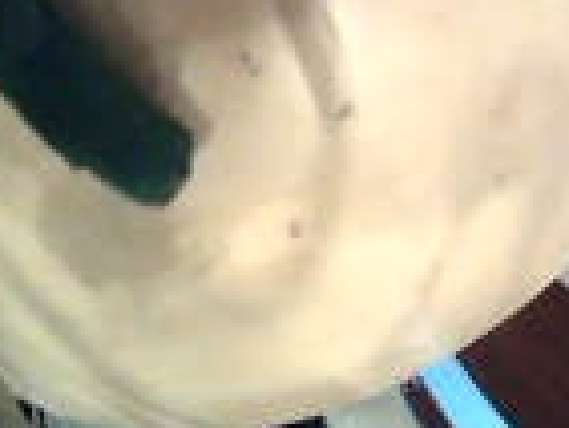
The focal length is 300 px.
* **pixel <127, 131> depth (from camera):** 0.095 metres
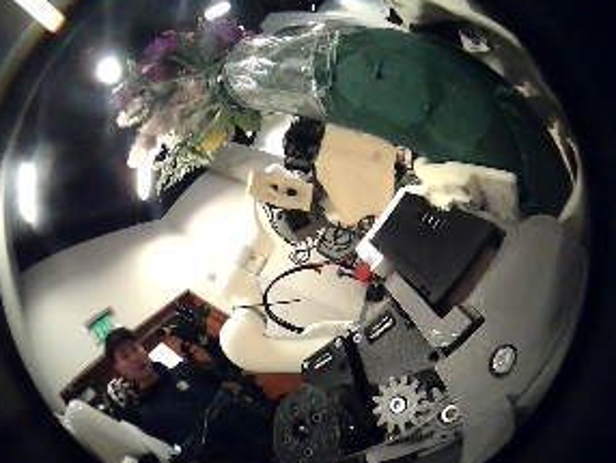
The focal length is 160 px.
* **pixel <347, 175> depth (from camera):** 0.155 metres
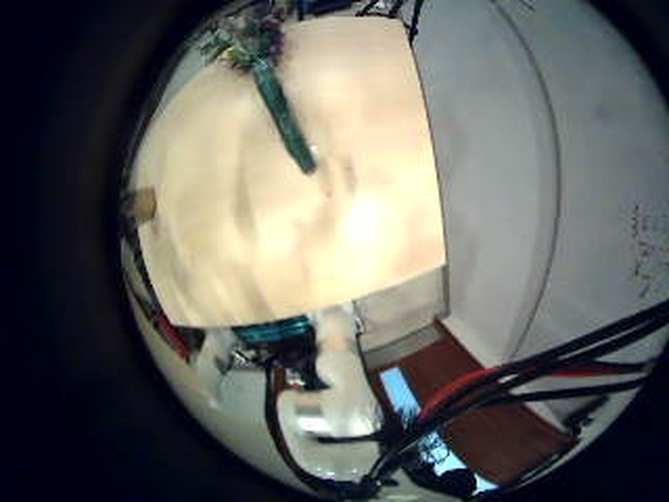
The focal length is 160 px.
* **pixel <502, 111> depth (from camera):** 0.525 metres
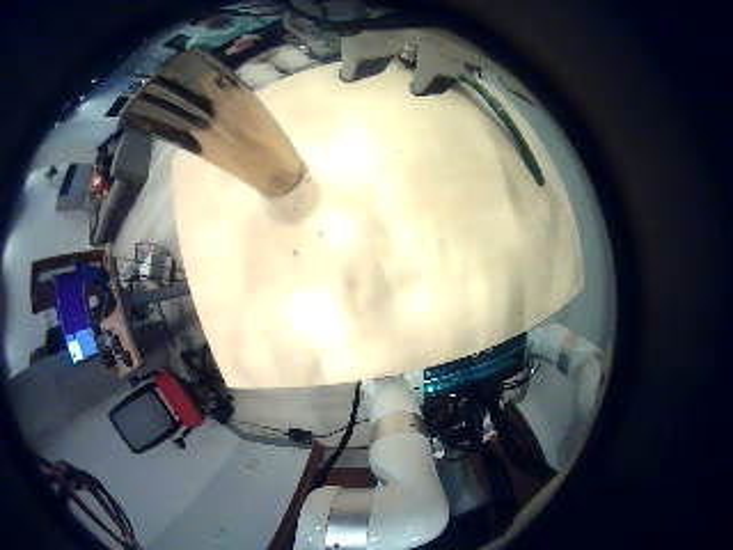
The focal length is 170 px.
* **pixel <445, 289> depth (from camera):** 0.237 metres
